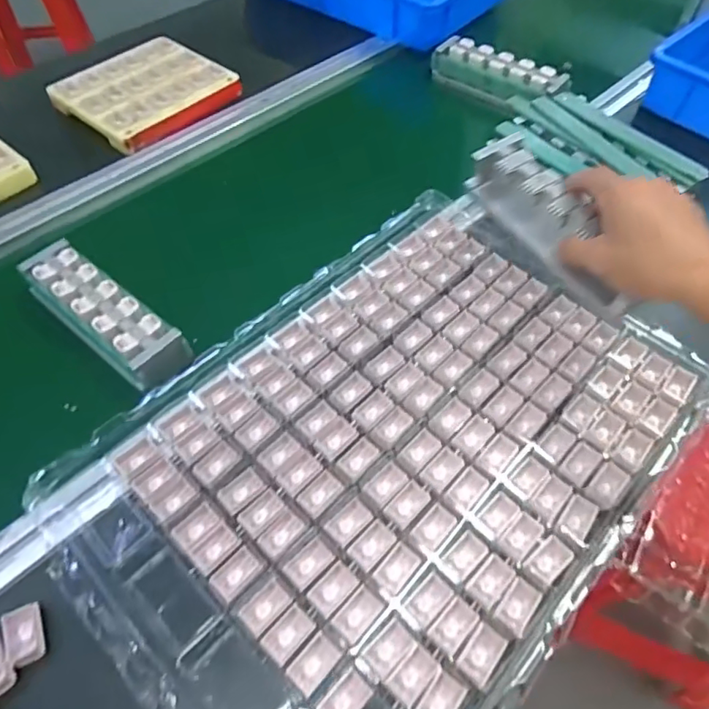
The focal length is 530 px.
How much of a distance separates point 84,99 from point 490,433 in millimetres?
677

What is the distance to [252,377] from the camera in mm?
485

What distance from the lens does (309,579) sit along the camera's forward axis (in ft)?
1.28

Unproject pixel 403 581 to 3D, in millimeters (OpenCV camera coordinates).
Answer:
(36, 166, 391)

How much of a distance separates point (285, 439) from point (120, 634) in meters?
0.18

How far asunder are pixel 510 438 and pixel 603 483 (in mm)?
81

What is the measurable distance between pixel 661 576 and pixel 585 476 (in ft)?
1.03

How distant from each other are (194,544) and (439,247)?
377 mm

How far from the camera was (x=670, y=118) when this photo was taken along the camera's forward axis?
72.7cm

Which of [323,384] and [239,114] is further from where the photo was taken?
[239,114]

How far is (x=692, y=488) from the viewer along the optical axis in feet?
2.28

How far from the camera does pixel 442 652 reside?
36.5cm

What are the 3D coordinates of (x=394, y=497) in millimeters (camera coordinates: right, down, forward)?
(32, 115, 429)

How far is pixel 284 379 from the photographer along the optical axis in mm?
484

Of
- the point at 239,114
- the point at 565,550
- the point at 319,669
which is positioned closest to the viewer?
the point at 319,669

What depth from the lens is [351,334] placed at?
51.2 centimetres

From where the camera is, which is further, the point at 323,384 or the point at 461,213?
the point at 461,213

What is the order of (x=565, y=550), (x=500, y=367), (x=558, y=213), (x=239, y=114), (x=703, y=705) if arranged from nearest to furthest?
(x=565, y=550) → (x=558, y=213) → (x=500, y=367) → (x=239, y=114) → (x=703, y=705)

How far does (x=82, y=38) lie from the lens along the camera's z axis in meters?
2.02

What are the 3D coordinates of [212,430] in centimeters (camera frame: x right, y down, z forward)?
(-12.0, 6.4, 45.0)

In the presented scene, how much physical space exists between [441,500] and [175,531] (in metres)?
0.21

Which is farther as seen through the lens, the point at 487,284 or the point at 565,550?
the point at 487,284

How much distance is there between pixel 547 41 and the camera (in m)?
1.10
